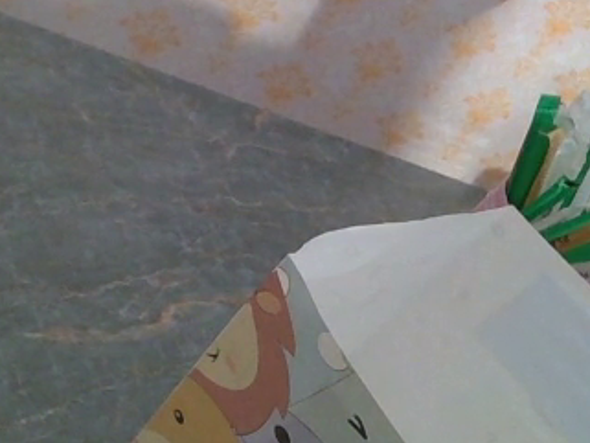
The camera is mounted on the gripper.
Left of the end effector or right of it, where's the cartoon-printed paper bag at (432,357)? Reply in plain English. In the photo, the cartoon-printed paper bag is found to the right of the gripper.
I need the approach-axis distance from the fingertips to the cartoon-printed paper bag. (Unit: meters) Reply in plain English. Looking down the gripper's axis, the fingertips are behind the cartoon-printed paper bag by 0.071 meters.
